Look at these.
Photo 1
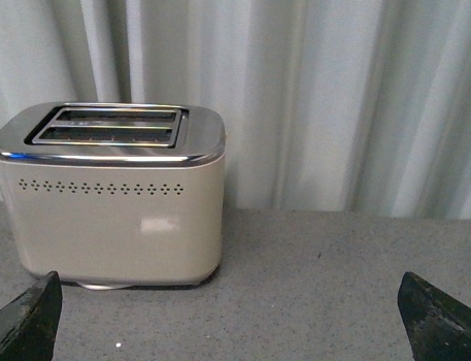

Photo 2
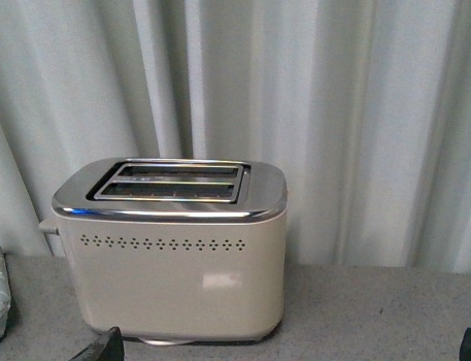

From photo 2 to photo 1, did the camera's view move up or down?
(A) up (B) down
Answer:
(B)
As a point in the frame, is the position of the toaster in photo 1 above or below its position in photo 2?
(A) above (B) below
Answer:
(A)
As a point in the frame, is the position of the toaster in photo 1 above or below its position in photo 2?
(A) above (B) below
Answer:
(A)
